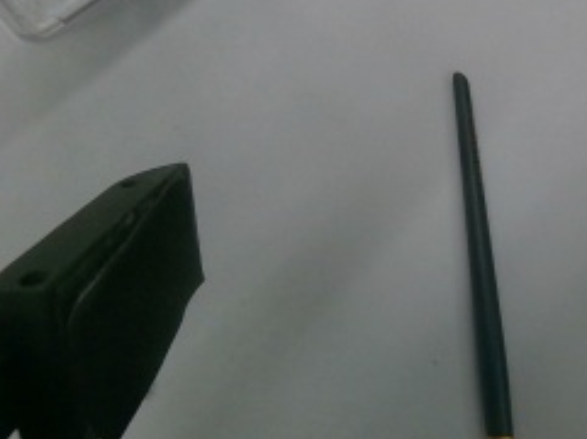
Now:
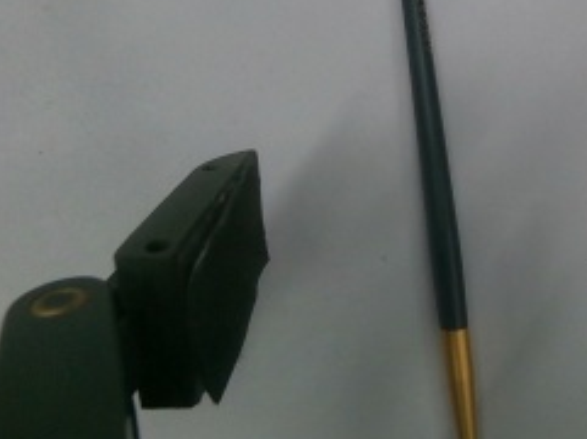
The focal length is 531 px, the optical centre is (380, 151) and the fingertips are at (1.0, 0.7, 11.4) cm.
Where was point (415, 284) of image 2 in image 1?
[462, 386]
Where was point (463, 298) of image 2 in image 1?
[508, 398]
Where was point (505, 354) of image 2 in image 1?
out of view
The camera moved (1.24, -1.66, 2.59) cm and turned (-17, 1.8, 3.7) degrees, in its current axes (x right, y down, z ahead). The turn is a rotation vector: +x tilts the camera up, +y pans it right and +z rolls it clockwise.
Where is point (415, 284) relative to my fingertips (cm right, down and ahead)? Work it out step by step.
Match in image 1: (462, 386)
Lens distortion: small
Without the rotation = (462, 386) rotated by (17, -1.8, -3.7) degrees = (448, 210)
Disparity in y = 210 − 284 = -74 px
Pixels from centre = 210 − 151 = 59 px
Depth = (focal length × move down − pixels from centre × move ahead) ÷ disparity = (531 × (-1.66) − 59 × 2.59) ÷ (-74) = (-881.46 − 152.81) ÷ (-74) = -1034.27 ÷ (-74) = 14.0 cm
Right of the camera = (x − centre x) × depth ÷ focal length = (415 − 380) × 14.0 ÷ 531 = 0.9 cm
Down from the camera = (y − centre y) × depth ÷ focal length = (284 − 151) × 14.0 ÷ 531 = 3.5 cm
From the fingertips = (right, down, depth) − fingertips = (0.9, 3.5, 14.0) − (1.0, 0.7, 11.4) = (-0.1, 2.8, 2.6) cm
Would closing now pinch that exact spot? no
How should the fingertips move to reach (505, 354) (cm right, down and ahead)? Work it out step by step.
Match in image 1: out of view, so can't triangulate
Depth ≈ 14.6 cm
Right of the camera = (x − centre x) × depth ÷ focal length = (505 − 380) × 14.6 ÷ 531 = 3.4 cm
Down from the camera = (y − centre y) × depth ÷ focal length = (354 − 151) × 14.6 ÷ 531 = 5.6 cm
From the fingertips = (right, down, depth) − fingertips = (3.4, 5.6, 14.6) − (1.0, 0.7, 11.4) = (2.4, 4.9, 3.2) cm
Would closing now pinch that exact spot? no
